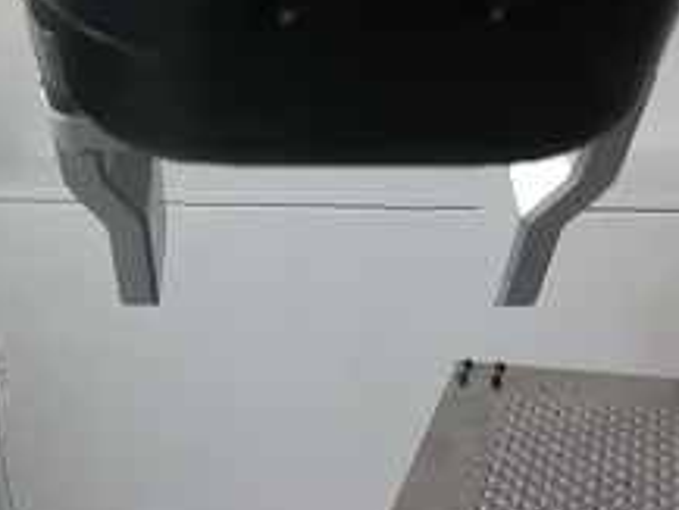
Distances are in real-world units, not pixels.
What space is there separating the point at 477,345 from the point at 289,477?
42.8 cm

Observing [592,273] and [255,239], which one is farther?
[255,239]

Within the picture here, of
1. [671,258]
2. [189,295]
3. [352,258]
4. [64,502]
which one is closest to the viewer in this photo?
[671,258]

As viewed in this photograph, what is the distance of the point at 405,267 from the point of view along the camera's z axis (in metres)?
1.432

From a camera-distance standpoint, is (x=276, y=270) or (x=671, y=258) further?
(x=276, y=270)

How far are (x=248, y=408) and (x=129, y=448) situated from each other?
10.76 inches

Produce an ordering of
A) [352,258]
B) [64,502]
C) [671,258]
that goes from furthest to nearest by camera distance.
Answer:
[64,502] > [352,258] > [671,258]

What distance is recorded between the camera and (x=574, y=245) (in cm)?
134.4

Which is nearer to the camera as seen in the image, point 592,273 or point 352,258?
point 592,273

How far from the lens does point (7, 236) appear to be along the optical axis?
1638 mm

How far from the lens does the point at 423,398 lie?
150.4cm

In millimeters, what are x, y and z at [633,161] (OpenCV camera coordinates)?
(445, -143, 1491)

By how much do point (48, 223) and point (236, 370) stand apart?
41.0 cm

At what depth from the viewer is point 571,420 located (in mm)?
828

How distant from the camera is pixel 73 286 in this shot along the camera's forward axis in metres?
1.629

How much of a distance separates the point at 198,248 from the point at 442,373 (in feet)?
1.419

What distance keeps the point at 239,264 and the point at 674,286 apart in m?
0.636

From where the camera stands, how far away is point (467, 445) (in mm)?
794

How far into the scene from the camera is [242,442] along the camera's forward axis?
164.2 centimetres

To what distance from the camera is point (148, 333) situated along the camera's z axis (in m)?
1.617

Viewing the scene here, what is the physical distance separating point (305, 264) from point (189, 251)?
199 mm

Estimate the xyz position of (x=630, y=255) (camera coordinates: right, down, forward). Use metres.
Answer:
(0.391, 0.000, 1.326)

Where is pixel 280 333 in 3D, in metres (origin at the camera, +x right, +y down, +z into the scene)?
(-0.096, 0.127, 1.538)
